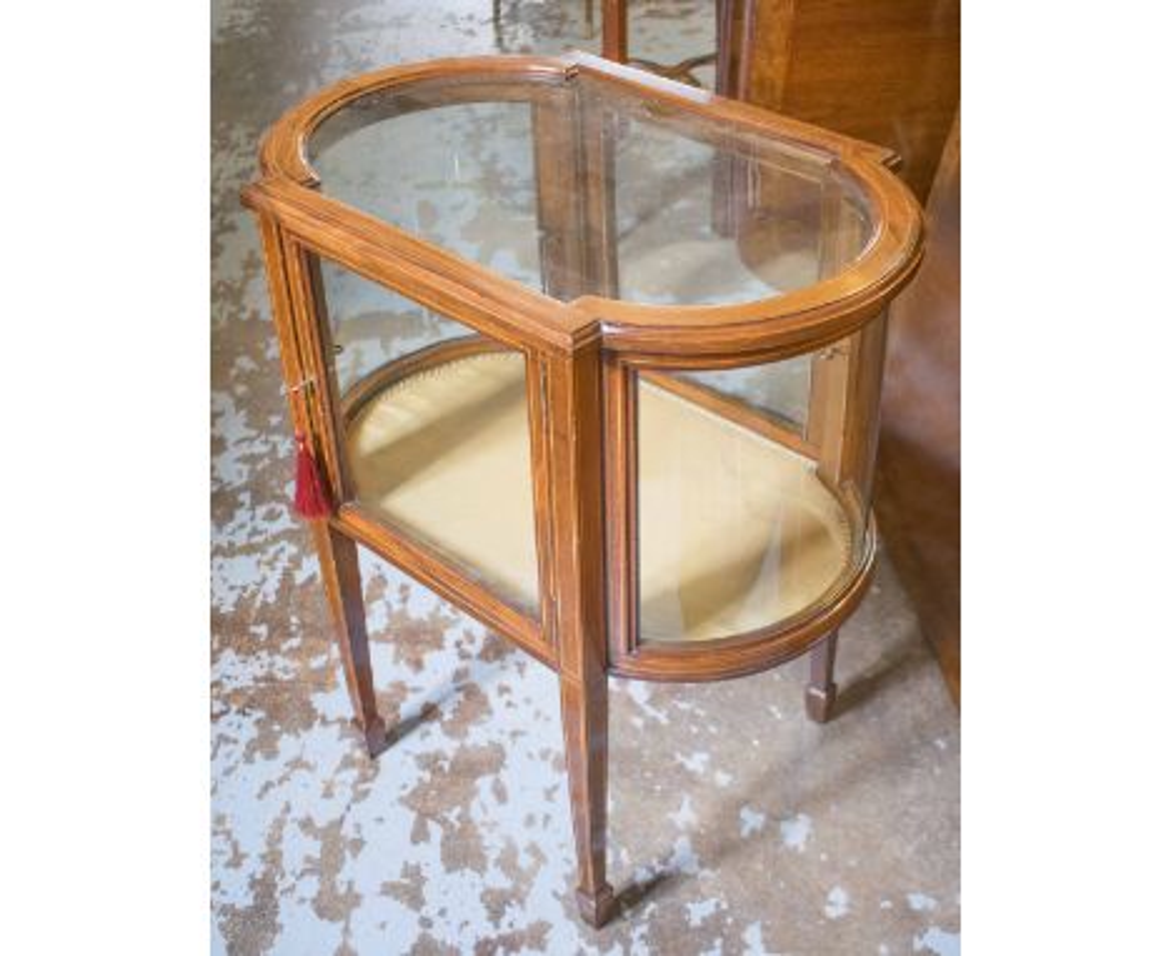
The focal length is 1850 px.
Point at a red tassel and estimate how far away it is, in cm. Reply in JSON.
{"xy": [311, 486], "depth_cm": 201.4}
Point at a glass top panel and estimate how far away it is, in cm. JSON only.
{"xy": [594, 188], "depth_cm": 206.3}
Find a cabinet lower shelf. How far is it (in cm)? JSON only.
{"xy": [691, 496], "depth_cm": 196.0}
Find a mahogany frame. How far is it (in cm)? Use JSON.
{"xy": [574, 406], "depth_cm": 169.5}
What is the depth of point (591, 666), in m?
1.867
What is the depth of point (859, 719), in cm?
235.6
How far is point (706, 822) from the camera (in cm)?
222.6
